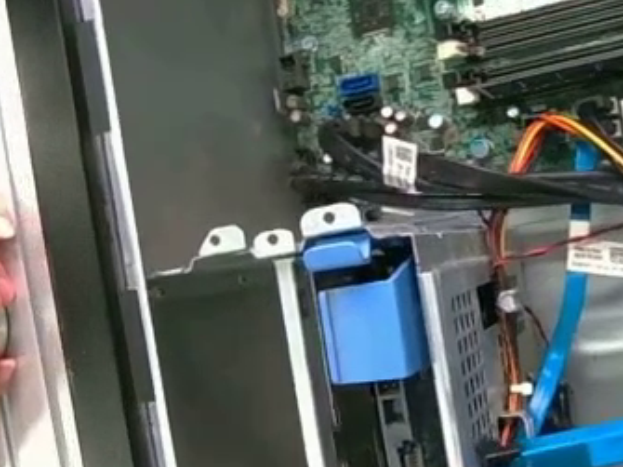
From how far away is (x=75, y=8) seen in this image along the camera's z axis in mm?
220

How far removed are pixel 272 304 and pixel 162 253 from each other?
97 millimetres

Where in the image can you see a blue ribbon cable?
(571,319)

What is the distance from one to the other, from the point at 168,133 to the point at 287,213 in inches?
3.68

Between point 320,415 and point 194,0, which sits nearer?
point 320,415

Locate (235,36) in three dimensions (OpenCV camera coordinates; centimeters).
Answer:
(-3.1, -8.3, 32.2)

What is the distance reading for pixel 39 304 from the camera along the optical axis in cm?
46.1

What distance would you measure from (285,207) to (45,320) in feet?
0.654

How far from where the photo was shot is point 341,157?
29.0cm

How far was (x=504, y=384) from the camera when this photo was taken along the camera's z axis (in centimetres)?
25.5

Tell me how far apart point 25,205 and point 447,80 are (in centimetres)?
27.9

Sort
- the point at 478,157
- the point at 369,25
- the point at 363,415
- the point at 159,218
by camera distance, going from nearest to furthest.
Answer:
the point at 363,415 < the point at 159,218 < the point at 478,157 < the point at 369,25

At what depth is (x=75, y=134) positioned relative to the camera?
21.5 centimetres

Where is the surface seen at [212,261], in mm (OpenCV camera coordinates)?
(-28, 8, 224)

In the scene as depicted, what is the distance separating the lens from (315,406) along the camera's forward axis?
206 mm

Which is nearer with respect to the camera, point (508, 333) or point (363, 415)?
point (363, 415)

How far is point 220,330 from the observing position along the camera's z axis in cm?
28.3

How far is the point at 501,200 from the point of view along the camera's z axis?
0.261m

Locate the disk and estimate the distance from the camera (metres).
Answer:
[369, 319], 0.196 metres
